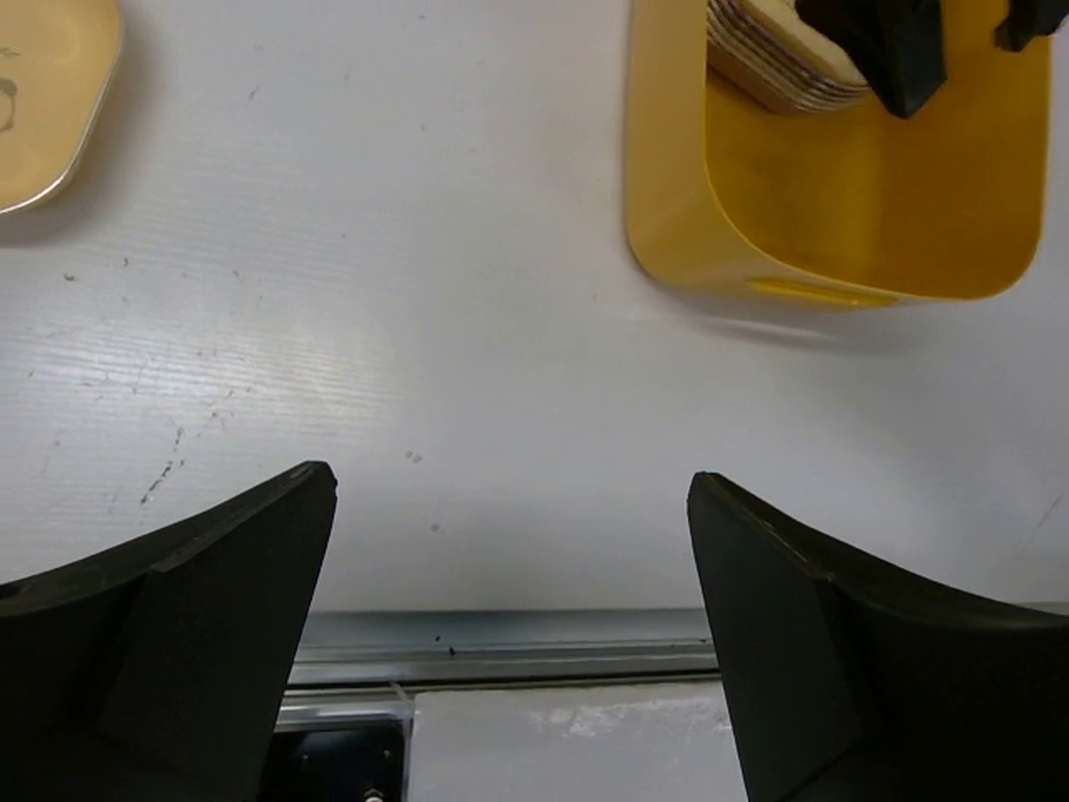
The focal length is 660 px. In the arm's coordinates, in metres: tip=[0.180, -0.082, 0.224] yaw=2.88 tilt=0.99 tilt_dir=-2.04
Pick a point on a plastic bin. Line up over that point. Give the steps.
Plastic bin: pixel (859, 208)
Spot straight below the gripper: (404, 466)
Offset right in the image ≈ 0.301 m
Offset up in the image ≈ 0.178 m
Image right, in the arm's axes = (cos(yaw), sin(yaw)) = (cos(2.88), sin(2.88)) = (-0.966, 0.259)
Image up, in the arm's axes = (-sin(yaw), cos(yaw)) = (-0.259, -0.966)
Move = offset right × image right + offset up × image up = 0.301 × (-0.966, 0.259) + 0.178 × (-0.259, -0.966) = (-0.337, -0.094) m
Target = tip + move = (0.180, -0.082) + (-0.337, -0.094) = (-0.157, -0.176) m
Distance to move = √((-0.337)² + (-0.094)²) = 0.350 m
Lined up already (within 0.02 m)? 0.350 ≥ 0.02, so no
